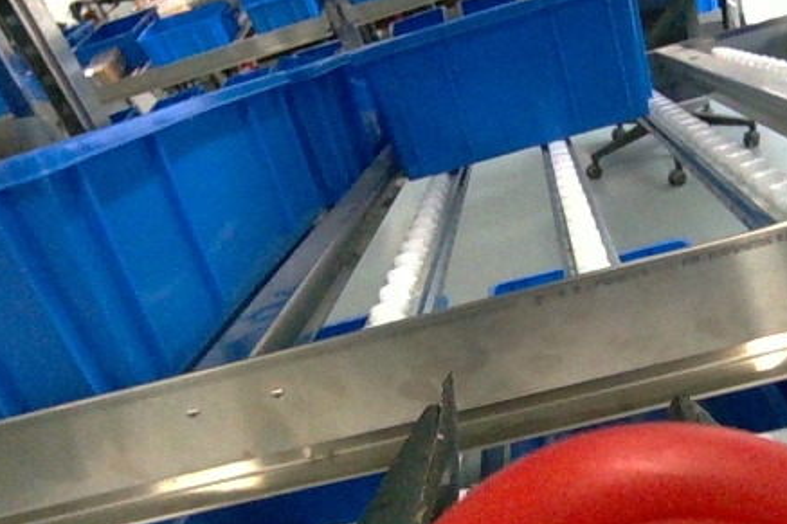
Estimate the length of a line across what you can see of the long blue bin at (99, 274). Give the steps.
Actual size ≈ 14.5 cm
Opposite edges: (57, 145), (135, 382)
Apparent size = sqrt((135 - 57)^2 + (382 - 145)^2) = 250 px
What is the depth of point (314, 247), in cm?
64.6
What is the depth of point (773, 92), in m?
0.711
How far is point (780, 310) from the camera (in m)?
0.407
